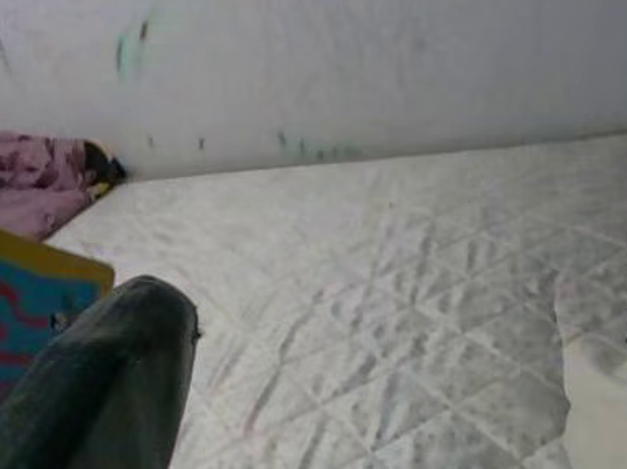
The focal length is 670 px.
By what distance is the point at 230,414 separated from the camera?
0.724m

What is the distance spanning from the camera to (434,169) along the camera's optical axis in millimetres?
1220

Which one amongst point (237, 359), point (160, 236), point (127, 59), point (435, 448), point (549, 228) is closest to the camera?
point (435, 448)

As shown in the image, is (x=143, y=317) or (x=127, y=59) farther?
(x=127, y=59)

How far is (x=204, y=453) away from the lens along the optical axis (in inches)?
26.62

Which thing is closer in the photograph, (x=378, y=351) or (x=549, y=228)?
(x=378, y=351)

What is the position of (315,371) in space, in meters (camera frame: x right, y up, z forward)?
(0.004, -0.158, 0.760)

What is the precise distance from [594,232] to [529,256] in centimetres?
10.6

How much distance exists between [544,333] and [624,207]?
31.9 centimetres

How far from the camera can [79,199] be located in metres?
1.431

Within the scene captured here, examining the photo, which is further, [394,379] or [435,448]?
[394,379]

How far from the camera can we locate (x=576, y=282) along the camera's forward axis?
80.6cm

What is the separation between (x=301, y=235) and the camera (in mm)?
1096

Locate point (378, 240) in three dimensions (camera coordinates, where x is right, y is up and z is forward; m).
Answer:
(0.100, -0.010, 1.019)

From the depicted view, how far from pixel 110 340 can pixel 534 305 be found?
2.506ft

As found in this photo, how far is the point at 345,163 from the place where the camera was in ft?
4.445

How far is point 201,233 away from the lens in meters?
1.192

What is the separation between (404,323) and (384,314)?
1.43 inches

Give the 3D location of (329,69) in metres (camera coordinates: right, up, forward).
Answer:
(0.033, 0.314, 1.316)

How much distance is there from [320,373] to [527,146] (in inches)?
27.06

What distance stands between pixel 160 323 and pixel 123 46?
144.1 cm

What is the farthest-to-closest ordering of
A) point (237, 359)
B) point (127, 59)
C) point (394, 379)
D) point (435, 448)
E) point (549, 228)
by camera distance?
point (127, 59)
point (549, 228)
point (237, 359)
point (394, 379)
point (435, 448)

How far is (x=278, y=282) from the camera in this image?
96.9 centimetres
